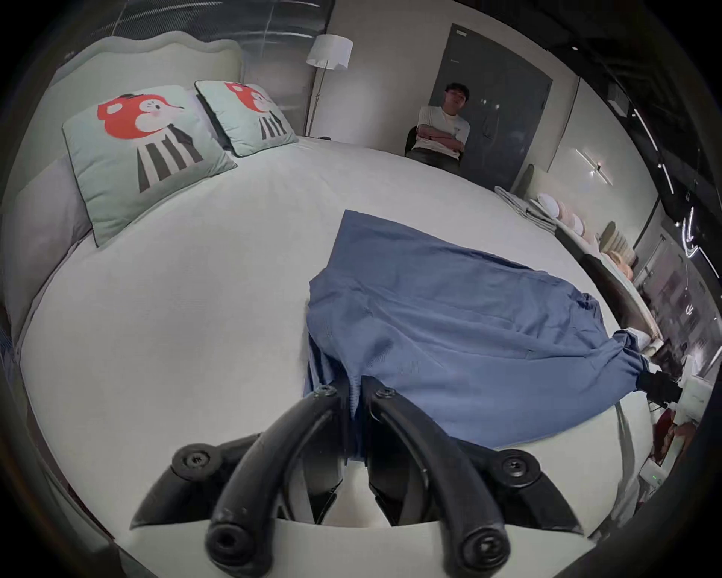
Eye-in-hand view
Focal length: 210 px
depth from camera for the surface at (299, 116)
68.1 in
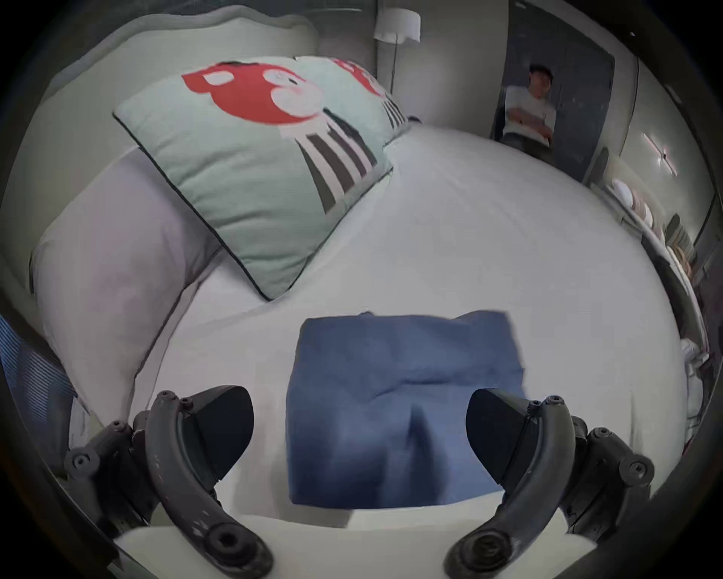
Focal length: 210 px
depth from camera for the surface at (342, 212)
11.3 in
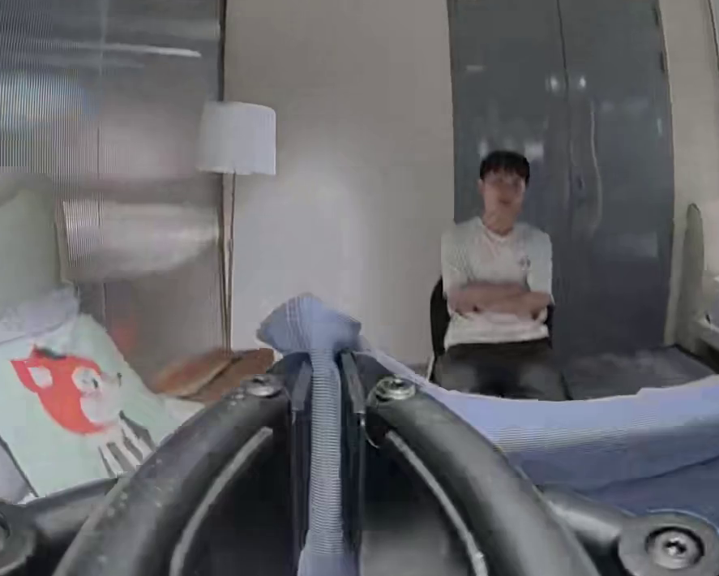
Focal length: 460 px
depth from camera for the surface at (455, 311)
66.2 in
